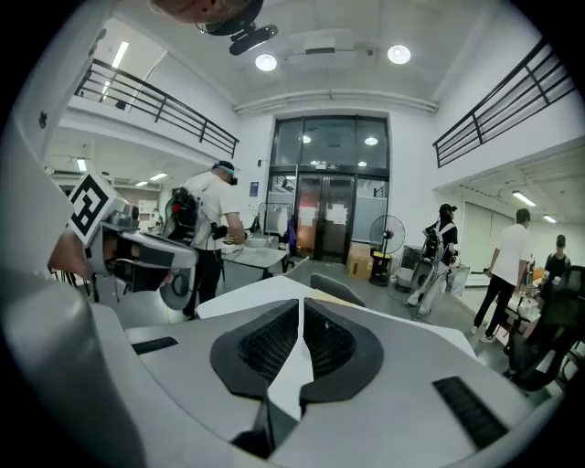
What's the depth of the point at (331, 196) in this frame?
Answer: 3.60 meters
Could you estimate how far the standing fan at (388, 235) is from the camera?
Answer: 2.51 meters
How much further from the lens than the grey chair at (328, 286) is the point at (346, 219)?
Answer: 2.71 meters
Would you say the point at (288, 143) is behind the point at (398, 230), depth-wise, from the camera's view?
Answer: Yep
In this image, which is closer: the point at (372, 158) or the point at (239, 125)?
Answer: The point at (372, 158)
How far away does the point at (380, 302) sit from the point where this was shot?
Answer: 1.91 meters
